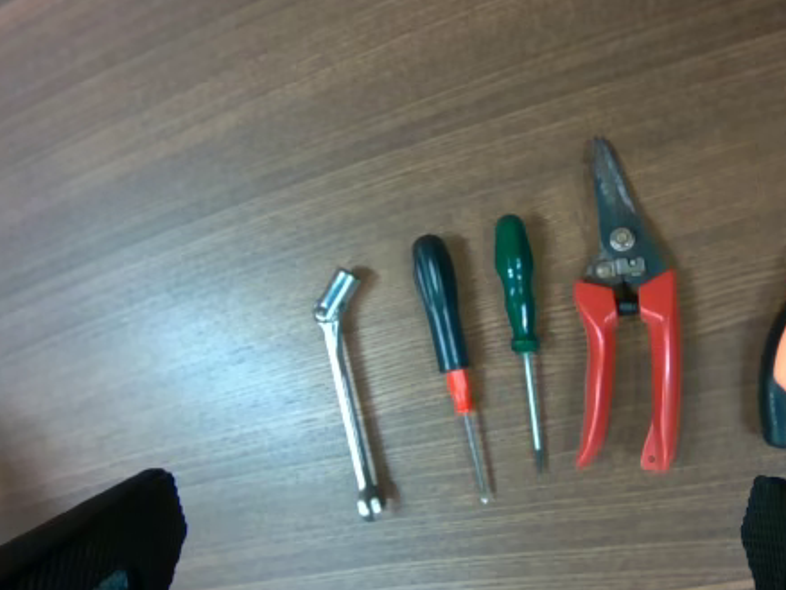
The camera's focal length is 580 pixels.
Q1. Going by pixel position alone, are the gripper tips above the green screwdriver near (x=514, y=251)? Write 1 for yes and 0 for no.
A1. 0

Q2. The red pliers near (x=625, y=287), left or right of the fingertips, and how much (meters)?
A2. right 0.082

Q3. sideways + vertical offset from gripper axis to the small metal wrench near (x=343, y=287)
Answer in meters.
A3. left 0.071, down 0.069

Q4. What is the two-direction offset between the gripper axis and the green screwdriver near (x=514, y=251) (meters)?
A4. right 0.025, down 0.039

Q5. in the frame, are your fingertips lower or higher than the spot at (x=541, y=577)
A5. higher

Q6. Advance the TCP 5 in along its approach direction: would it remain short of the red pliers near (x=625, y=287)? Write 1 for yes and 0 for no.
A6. 1

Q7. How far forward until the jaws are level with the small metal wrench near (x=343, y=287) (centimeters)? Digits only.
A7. 23.6

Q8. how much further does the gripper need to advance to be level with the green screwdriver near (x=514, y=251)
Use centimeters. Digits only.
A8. 21.7

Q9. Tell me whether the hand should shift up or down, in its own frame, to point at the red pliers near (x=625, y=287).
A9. down

